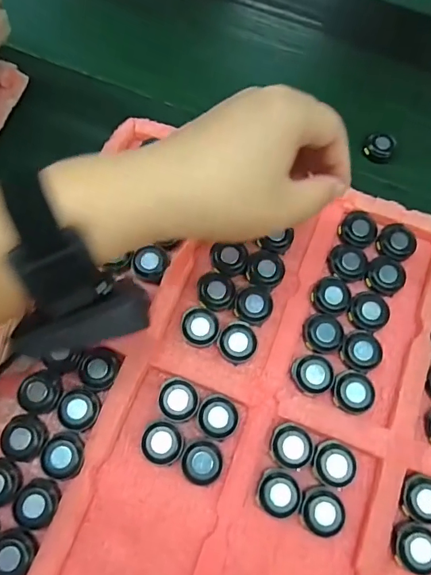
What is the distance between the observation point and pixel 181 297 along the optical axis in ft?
1.12

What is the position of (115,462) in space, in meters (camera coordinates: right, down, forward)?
(-0.070, 0.123, 0.305)

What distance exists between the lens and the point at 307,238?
1.184 ft

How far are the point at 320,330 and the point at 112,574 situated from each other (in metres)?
0.22

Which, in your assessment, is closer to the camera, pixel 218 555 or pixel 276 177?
pixel 276 177

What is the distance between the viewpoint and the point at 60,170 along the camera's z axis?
0.619ft

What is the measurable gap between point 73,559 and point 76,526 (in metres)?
0.02

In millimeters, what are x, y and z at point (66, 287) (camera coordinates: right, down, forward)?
(-70, 0, 204)

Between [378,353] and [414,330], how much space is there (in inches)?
1.64

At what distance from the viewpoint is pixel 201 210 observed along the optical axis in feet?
0.68

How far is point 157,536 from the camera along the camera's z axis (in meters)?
0.29

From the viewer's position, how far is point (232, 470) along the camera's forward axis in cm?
30.3

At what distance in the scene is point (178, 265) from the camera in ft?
1.12

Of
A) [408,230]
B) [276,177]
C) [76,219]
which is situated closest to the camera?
[76,219]

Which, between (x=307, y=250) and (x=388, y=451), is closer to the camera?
(x=388, y=451)

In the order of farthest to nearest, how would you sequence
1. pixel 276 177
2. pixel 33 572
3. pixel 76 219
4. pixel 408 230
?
1. pixel 408 230
2. pixel 33 572
3. pixel 276 177
4. pixel 76 219

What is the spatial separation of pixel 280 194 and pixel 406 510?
232 mm

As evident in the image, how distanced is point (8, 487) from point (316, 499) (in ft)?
0.68

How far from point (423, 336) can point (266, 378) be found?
4.85 inches

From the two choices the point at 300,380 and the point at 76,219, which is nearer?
the point at 76,219

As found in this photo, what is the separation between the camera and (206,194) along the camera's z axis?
0.20 meters

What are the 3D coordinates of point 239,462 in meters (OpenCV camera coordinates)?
(0.017, 0.123, 0.304)

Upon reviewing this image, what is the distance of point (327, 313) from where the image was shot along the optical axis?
13.11 inches
